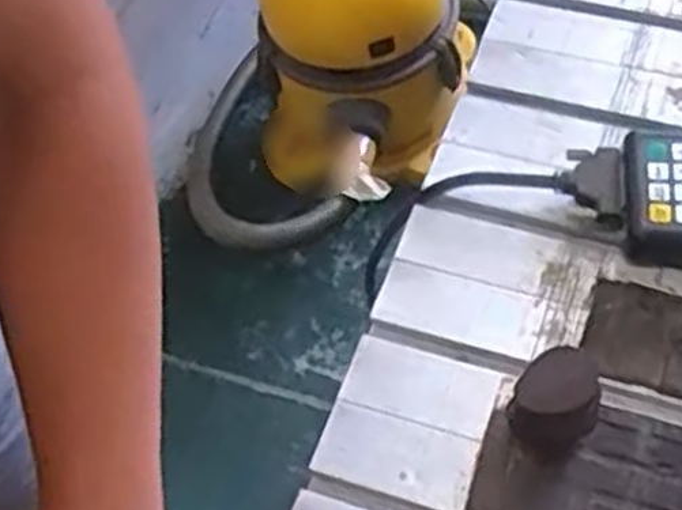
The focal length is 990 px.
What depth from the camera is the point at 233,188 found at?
1667mm

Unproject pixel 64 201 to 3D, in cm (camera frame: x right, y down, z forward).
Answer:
(-11.2, -2.2, 41.7)

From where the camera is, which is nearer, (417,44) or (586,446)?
(586,446)

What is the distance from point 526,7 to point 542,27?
24 millimetres

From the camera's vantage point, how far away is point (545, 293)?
626 mm

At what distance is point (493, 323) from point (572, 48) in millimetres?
239

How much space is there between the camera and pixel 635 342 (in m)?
0.596

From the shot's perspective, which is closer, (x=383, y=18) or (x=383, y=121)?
(x=383, y=18)

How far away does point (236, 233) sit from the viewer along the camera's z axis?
4.788ft

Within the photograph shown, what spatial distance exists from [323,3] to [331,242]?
1.240 feet

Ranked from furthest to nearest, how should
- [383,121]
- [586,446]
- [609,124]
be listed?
[383,121]
[609,124]
[586,446]

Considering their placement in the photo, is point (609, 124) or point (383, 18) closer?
point (609, 124)

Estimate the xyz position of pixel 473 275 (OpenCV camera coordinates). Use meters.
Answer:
(0.085, 0.013, 0.641)

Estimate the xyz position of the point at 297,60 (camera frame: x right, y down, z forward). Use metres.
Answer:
(-0.063, -0.279, 1.415)

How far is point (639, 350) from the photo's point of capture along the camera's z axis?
23.35 inches

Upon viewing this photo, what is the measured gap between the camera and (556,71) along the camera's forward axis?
0.714 m

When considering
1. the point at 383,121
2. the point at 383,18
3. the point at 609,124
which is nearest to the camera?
the point at 609,124

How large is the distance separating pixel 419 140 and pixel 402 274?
36.24 inches

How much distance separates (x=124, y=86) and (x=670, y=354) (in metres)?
0.359

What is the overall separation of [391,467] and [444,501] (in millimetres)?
37

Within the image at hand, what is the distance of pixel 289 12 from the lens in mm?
1394

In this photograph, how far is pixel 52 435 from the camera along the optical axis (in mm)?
443

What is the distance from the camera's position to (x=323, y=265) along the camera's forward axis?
151.7 centimetres
